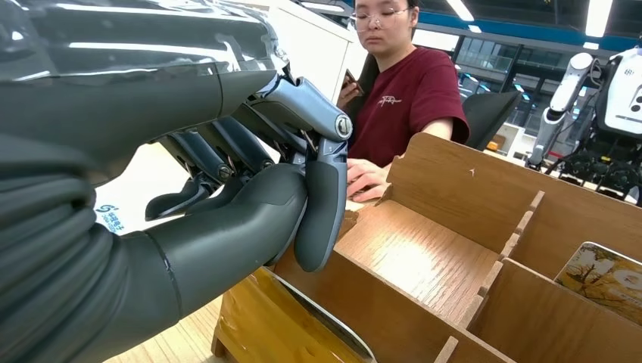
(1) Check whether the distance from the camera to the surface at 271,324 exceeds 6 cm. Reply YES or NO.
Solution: YES
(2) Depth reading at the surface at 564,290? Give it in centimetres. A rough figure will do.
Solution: 15 cm
